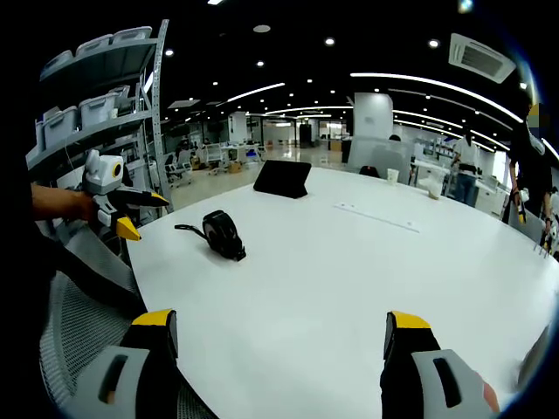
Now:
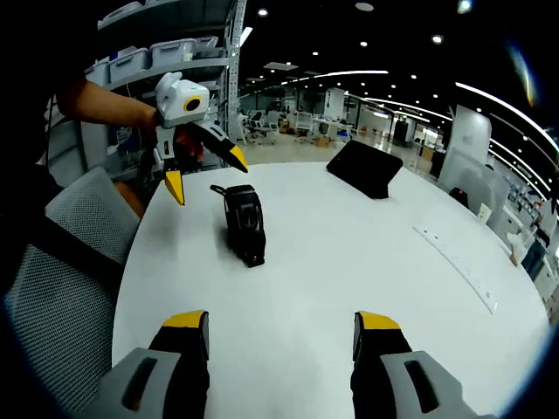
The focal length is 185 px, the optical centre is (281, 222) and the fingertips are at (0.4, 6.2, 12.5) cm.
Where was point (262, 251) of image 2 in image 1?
[242, 248]
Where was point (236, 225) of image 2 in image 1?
[221, 237]
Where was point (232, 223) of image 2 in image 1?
[216, 238]
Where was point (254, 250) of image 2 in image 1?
[237, 248]
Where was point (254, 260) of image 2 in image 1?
[240, 254]
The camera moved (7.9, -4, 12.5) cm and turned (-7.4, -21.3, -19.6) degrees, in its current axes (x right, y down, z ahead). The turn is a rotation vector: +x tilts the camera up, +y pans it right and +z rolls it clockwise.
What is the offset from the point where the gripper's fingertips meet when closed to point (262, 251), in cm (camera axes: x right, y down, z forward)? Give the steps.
Match in image 1: (242, 248)
Lens distortion: small
Corrected for the turn = (242, 248) rotated by (7.4, 21.3, 19.6) degrees = (308, 221)
Parallax in x = 308 - 262 = 46 px
Pixels from centre = 308 - 281 = 27 px
Depth = (focal length * move right - pixels from centre * move ahead) / parallax = (185 * 7.9 - 27 * 12.5) / 46 = (1461.5 - 337.5) / 46 = 1124 / 46 = 24.4 cm
Right of the camera = (x - centre x) * depth / focal length = (262 - 281) * 24.4 / 185 = -2.5 cm
Down from the camera = (y - centre y) * depth / focal length = (251 - 222) * 24.4 / 185 = 3.8 cm
Offset = (right, down, depth) - fingertips = (-2.5, 3.8, 24.4) - (0.4, 6.2, 12.5) = (-2.9, -2.4, 11.9) cm
Between the fingers? no
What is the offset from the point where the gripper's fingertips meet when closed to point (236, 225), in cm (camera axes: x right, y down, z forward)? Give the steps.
Match in image 1: (221, 237)
Lens distortion: small
Corrected for the turn = (221, 237) rotated by (7.4, 21.3, 19.6) degrees = (293, 205)
Parallax in x = 293 - 236 = 57 px
Pixels from centre = 293 - 281 = 12 px
Depth = (focal length * move right - pixels from centre * move ahead) / parallax = (185 * 7.9 - 12 * 12.5) / 57 = (1461.5 - 150) / 57 = 1311.5 / 57 = 23.0 cm
Right of the camera ≈ -5.8 cm
Down from the camera ≈ 0.4 cm
Offset = (right, down, depth) - fingertips = (-5.8, 0.4, 23.0) - (0.4, 6.2, 12.5) = (-6.2, -5.8, 10.5) cm
Between the fingers? no
